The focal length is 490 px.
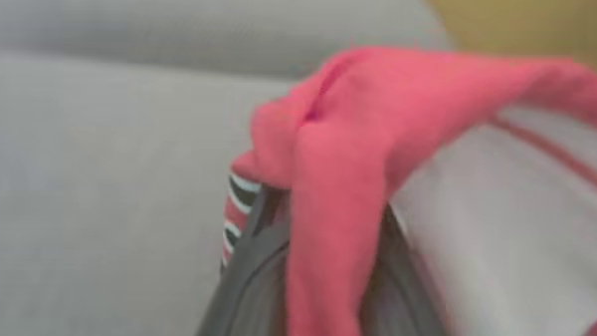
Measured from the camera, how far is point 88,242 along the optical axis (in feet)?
0.777

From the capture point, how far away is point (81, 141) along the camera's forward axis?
0.278 meters

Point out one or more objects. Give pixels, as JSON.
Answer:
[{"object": "cloth", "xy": [557, 212]}]

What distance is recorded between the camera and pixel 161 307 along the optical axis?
229 millimetres

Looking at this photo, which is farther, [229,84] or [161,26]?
[161,26]

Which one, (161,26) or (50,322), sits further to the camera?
(161,26)

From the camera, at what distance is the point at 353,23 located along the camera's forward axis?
571 millimetres

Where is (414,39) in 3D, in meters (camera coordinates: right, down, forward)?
(0.152, -0.168, 0.618)

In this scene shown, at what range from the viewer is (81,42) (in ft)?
1.426

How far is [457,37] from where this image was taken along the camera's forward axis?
2.416 ft

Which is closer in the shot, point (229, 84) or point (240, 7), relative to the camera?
point (229, 84)

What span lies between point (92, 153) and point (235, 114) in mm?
107

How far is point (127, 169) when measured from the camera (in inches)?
10.83

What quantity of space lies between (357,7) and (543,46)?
0.271 m

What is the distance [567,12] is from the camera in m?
0.610

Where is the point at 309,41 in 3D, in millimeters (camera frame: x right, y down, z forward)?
(13, -141, 531)

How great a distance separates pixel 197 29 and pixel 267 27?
0.076 meters
